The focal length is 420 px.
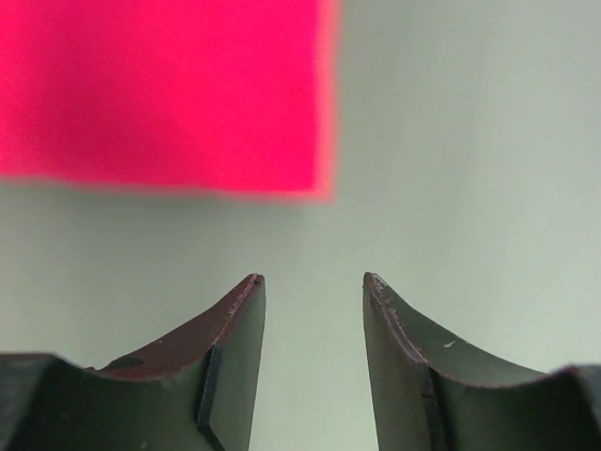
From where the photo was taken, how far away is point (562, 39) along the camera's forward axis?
25.4 centimetres

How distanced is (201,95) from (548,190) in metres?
0.23

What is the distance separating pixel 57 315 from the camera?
0.679ft

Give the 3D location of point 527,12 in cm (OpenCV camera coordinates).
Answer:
(13.3, -12.6, 24.4)

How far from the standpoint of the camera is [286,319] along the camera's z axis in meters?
0.24

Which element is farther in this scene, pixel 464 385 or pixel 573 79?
pixel 573 79

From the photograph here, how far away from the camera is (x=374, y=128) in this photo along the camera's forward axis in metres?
0.23

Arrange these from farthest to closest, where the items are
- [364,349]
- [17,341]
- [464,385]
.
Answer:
[364,349]
[17,341]
[464,385]

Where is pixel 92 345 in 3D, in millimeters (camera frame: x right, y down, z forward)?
(-106, 61, 214)

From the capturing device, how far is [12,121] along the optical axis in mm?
169

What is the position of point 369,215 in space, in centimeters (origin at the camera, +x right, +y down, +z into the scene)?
(4.0, -0.6, 24.2)

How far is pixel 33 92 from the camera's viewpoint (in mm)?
169

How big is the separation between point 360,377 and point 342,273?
71mm

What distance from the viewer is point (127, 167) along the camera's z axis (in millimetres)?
185

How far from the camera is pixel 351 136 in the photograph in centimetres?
22.9

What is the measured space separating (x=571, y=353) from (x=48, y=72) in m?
0.37

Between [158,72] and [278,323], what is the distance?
14.3 centimetres

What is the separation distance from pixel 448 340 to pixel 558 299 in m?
0.26

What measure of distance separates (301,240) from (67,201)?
0.12m

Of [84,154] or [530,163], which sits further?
[530,163]

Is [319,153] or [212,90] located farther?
[319,153]

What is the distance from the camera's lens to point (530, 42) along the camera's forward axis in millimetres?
249

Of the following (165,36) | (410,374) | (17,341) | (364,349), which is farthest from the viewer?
(364,349)
